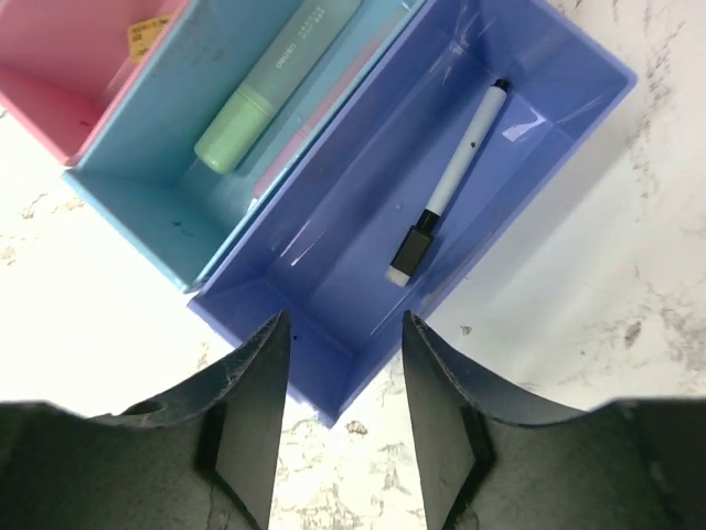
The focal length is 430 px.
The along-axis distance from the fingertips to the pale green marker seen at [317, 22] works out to 15.1 centimeters.
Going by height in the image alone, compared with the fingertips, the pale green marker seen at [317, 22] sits higher.
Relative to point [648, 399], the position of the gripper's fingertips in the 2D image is higher.
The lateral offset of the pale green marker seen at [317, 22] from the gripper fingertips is 1.4 centimeters left.
